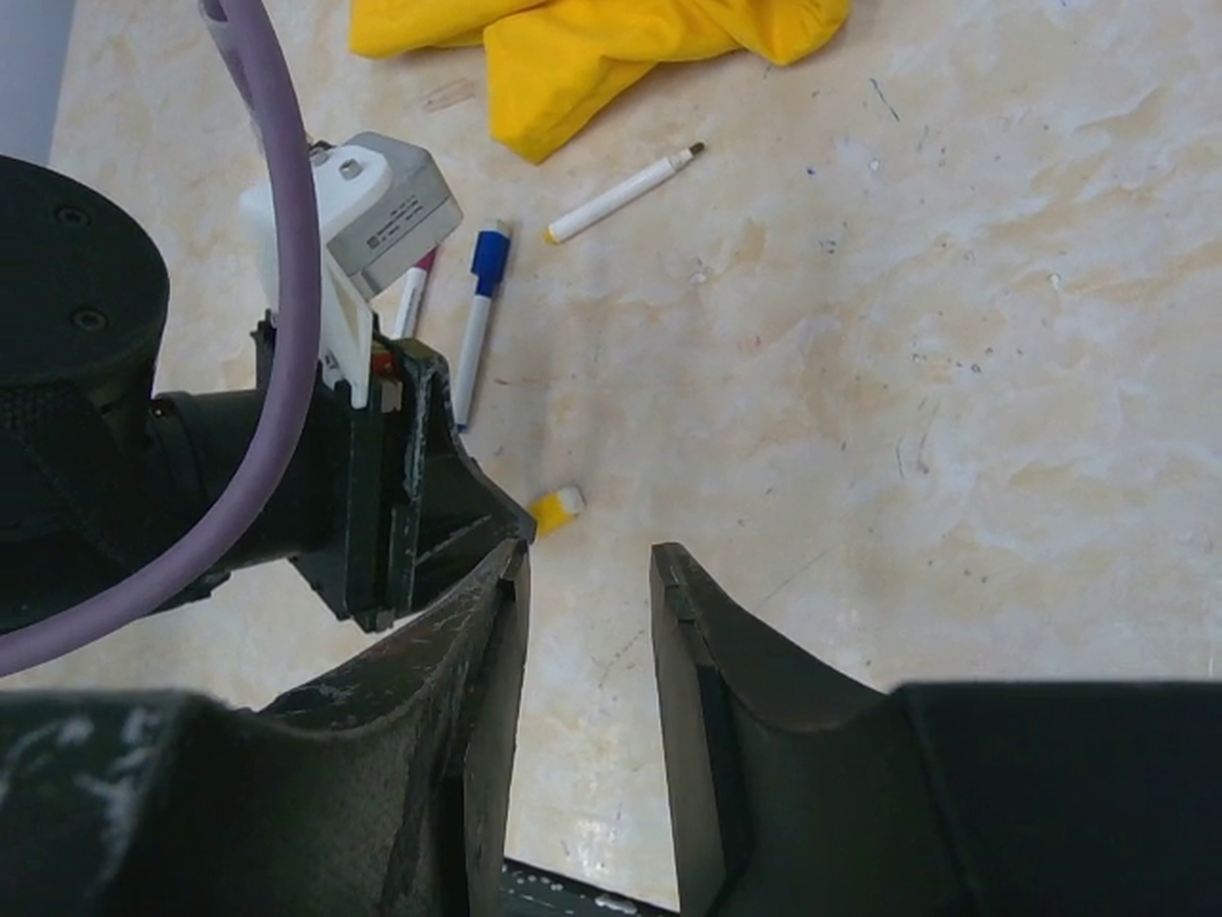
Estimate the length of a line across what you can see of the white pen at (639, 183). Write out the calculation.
Physical size: about 8.6 cm
Opposite edges: (546, 239), (704, 145)
Size in pixels = sqrt((704 - 546)^2 + (239 - 145)^2) = 184 px
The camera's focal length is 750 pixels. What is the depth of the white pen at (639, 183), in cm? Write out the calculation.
Depth = focal length * physical size / size in pixels = 750 * 8.6 / 184 = 35.1 cm
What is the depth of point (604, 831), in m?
0.32
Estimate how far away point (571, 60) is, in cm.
33.4
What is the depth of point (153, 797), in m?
0.03
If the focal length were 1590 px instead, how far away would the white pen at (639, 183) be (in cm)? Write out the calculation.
Depth = focal length * physical size / size in pixels = 1590 * 8.6 / 184 = 74.3 cm
